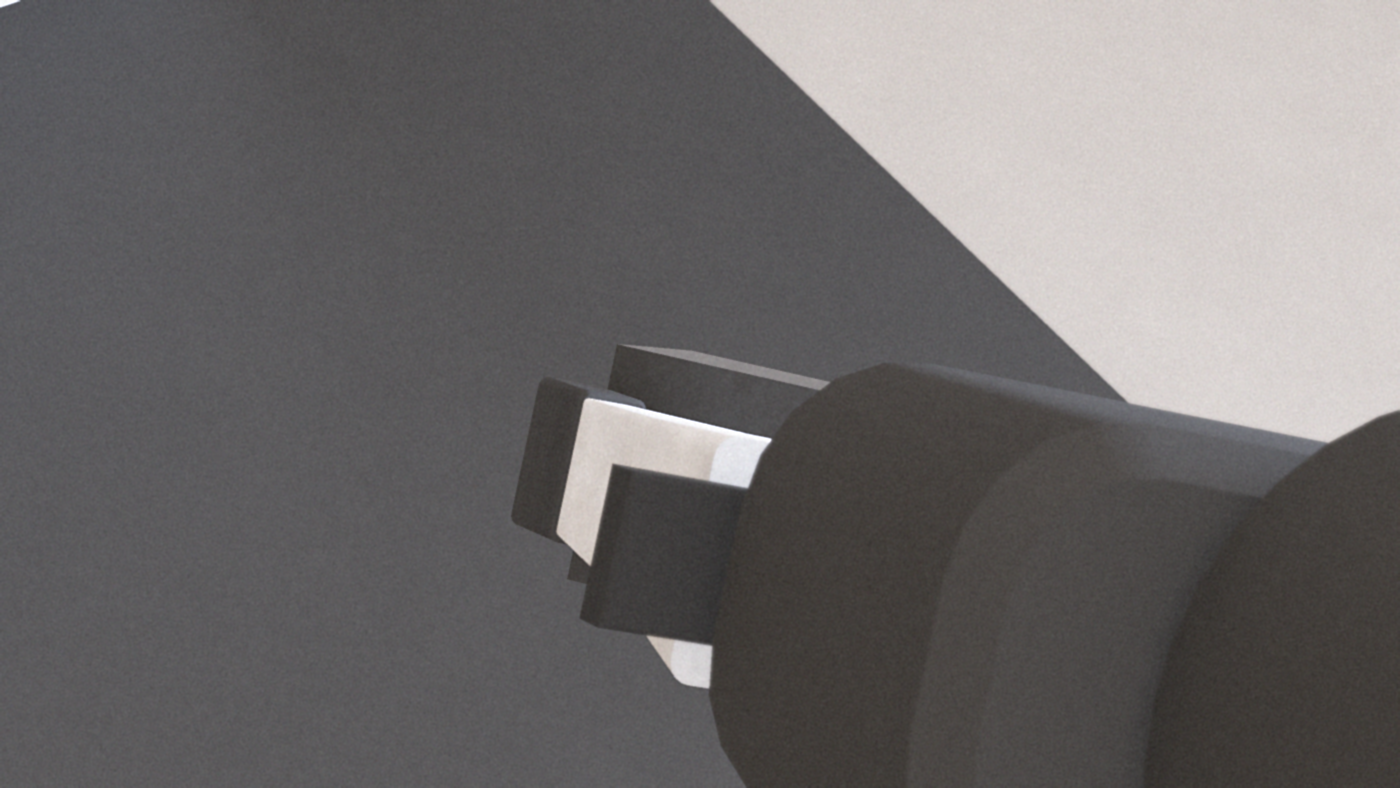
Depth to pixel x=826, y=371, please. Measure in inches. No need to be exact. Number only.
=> 40
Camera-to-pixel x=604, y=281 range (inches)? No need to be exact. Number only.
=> 41
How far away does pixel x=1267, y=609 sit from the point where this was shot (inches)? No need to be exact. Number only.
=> 14
